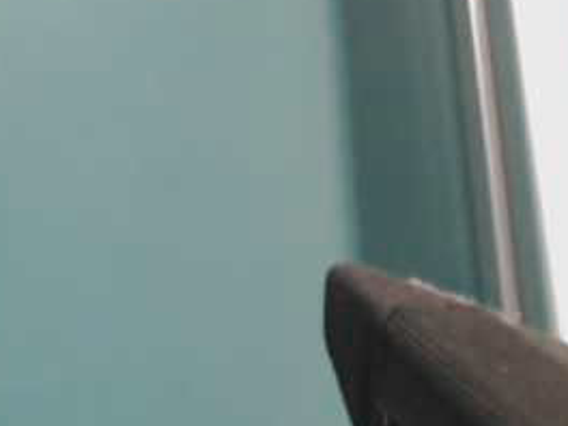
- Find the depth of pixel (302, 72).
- The camera is 0.256 m from pixel (302, 72).
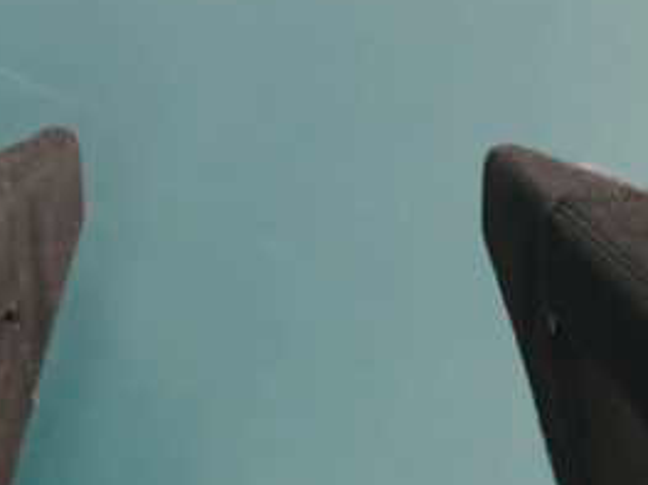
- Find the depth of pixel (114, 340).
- The camera is 0.216 m from pixel (114, 340).
